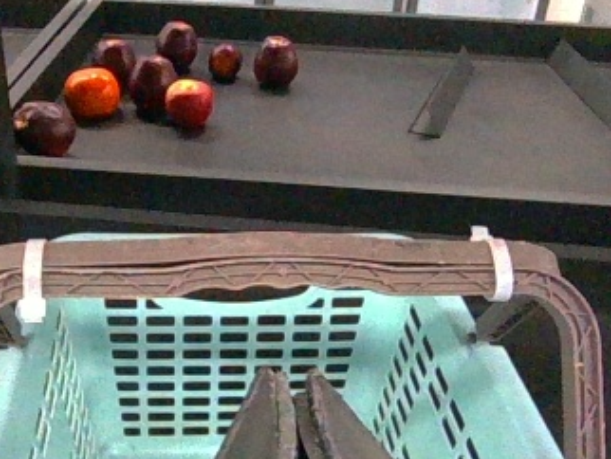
the spot at pixel (x=399, y=384) depth value = 55 cm.
depth reading for the spot at pixel (x=276, y=80) = 129 cm.
nearest pick (the spot at pixel (x=562, y=287), the spot at pixel (x=114, y=52)) = The spot at pixel (x=562, y=287).
viewer distance to the spot at pixel (x=266, y=270) = 32 cm.
the spot at pixel (x=162, y=281) depth from viewpoint = 31 cm.
